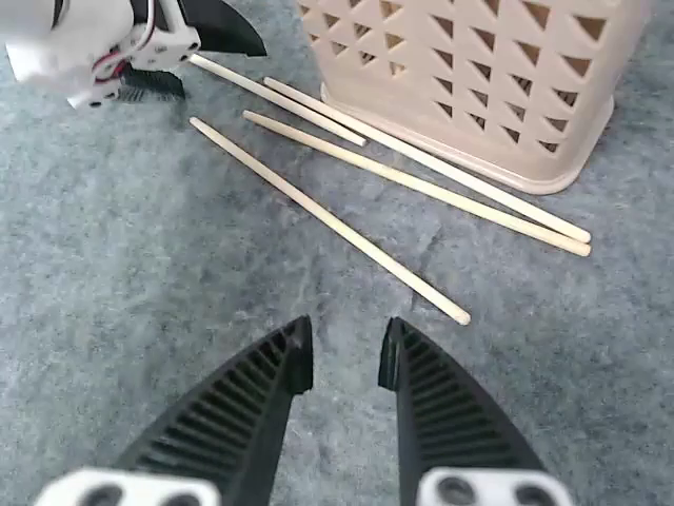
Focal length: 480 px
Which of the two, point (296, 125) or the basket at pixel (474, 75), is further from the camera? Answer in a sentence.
Depth comparison of point (296, 125) and the basket at pixel (474, 75): the farther is point (296, 125).

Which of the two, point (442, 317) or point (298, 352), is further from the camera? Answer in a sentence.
Depth comparison of point (442, 317) and point (298, 352): the farther is point (442, 317).

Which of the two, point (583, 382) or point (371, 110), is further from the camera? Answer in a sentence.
Depth comparison of point (583, 382) and point (371, 110): the farther is point (371, 110).

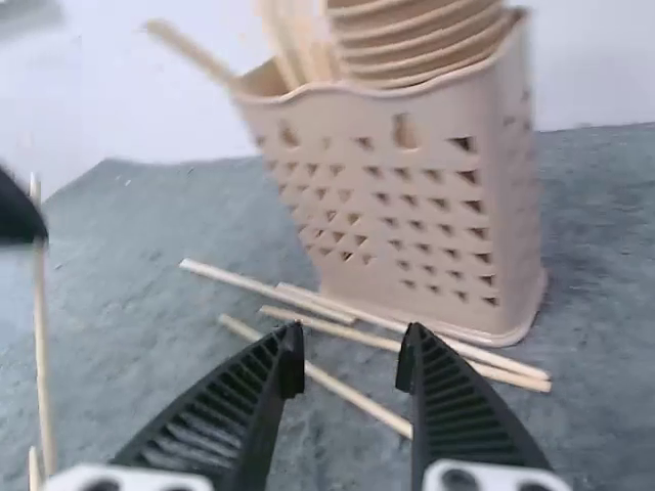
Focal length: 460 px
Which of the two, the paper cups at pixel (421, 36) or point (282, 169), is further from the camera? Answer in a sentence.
Depth comparison of the paper cups at pixel (421, 36) and point (282, 169): the farther is point (282, 169).

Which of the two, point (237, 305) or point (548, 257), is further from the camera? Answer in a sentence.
Depth comparison of point (237, 305) and point (548, 257): the farther is point (237, 305).

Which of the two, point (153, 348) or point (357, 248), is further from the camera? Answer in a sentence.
Depth comparison of point (153, 348) and point (357, 248): the farther is point (153, 348).

